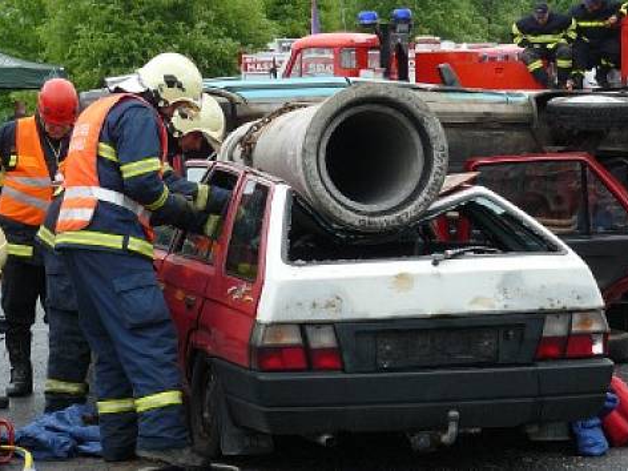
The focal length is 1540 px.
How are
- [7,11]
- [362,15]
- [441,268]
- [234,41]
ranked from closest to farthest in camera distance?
1. [441,268]
2. [362,15]
3. [234,41]
4. [7,11]

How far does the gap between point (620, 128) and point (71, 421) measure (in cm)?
378

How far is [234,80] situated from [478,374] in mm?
5618

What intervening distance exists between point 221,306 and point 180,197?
1.78 feet

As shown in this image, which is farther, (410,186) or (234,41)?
(234,41)

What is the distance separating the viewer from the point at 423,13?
4261cm

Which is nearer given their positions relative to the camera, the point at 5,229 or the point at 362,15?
the point at 5,229

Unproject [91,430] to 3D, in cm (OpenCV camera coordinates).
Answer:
(-110, 96, 755)

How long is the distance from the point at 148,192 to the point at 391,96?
1132 mm

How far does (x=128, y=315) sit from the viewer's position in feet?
21.8

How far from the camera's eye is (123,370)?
22.9 ft

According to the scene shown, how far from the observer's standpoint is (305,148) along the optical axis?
21.2 ft

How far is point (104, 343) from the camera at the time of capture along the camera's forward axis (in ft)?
23.1

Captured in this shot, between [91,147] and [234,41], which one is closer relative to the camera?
[91,147]

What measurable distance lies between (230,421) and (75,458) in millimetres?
1158

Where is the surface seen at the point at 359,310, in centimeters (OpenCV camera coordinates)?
(19, 31, 628)

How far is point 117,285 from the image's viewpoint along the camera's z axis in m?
6.68

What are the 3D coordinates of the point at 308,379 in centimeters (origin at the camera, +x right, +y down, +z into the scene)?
(-2, 58, 620)

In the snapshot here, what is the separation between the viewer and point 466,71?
15743mm

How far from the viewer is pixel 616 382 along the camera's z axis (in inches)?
293

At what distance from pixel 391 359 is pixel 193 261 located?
53.5 inches

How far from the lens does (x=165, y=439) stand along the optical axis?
6571 mm

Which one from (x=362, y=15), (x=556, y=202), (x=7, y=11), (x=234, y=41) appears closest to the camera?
(x=556, y=202)
